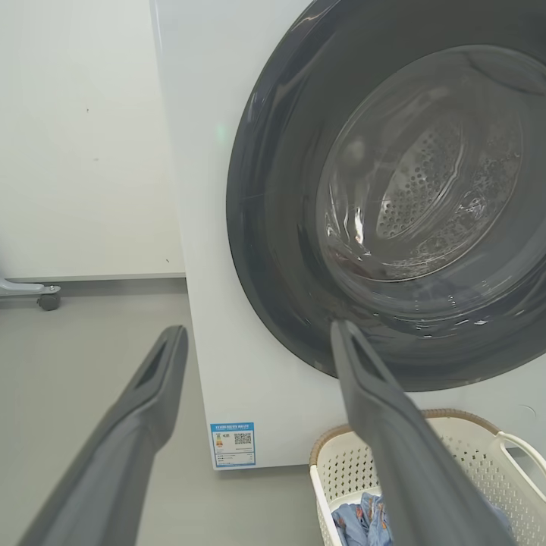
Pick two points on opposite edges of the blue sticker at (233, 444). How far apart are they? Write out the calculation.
Physical span ≈ 6.5 cm
Endpoints: (213, 446), (254, 443)
Span in the image = √((254 - 213)² + (446 - 443)²) = 41 px
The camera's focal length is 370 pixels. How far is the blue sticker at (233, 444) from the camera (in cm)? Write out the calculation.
Distance = focal length × physical span / span in the image = 370 × 6.5 / 41 = 58.7 cm
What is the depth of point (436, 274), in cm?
50.7
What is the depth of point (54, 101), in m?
0.863
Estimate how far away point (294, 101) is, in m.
0.339
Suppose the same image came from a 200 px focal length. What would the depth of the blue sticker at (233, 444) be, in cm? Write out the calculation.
Distance = focal length × physical span / span in the image = 200 × 6.5 / 41 = 31.7 cm
